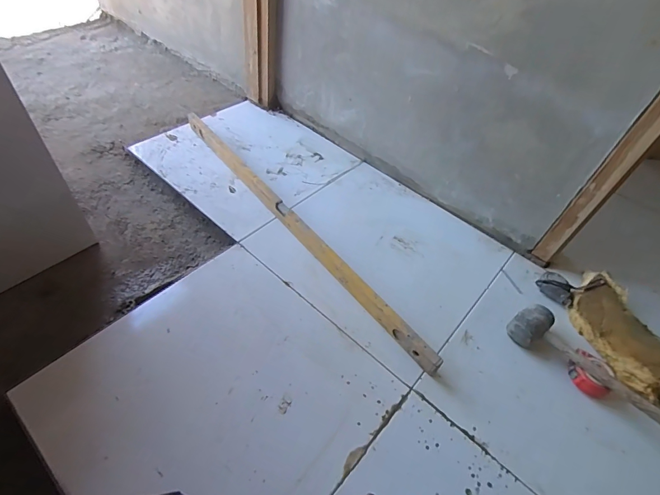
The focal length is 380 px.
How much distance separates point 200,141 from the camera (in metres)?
1.154

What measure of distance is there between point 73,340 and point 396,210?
2.696 feet

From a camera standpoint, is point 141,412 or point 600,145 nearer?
point 141,412

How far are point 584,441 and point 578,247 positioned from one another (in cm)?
52.5

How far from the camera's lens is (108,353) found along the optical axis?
0.680 metres

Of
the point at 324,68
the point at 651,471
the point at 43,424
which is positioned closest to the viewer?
the point at 43,424

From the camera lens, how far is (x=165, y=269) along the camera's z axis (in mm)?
876

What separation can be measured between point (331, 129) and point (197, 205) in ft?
1.684

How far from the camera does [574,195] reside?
833 millimetres

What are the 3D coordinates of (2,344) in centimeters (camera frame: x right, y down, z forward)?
(-62.8, 18.4, 69.8)

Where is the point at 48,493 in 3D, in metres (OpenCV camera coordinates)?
(-0.471, 0.410, 0.612)

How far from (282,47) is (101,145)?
0.645m

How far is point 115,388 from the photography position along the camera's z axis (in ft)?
2.112

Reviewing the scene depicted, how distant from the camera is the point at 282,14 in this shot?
3.592 feet

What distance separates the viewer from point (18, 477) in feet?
2.043

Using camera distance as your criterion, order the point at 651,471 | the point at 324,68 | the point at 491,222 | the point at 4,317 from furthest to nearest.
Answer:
the point at 324,68 > the point at 491,222 > the point at 4,317 > the point at 651,471

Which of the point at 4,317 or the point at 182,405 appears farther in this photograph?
the point at 4,317

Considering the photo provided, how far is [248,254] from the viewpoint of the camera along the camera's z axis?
0.876m

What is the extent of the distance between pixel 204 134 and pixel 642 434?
1.239 m

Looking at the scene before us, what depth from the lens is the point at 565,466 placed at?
65.8 cm

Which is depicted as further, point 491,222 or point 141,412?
point 491,222

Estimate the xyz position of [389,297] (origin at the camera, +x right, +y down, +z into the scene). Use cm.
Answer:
(13.5, 11.2, 85.6)

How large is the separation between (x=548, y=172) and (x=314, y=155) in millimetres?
638
